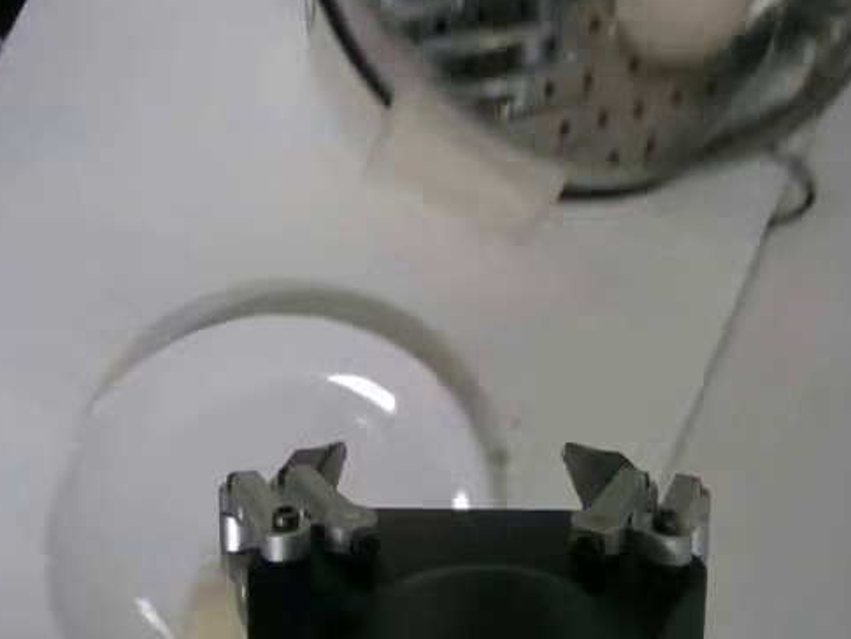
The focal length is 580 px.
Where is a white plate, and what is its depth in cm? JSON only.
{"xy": [269, 383], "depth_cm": 42.2}
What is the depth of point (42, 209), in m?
0.396
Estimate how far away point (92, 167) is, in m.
0.401
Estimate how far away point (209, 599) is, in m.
0.422
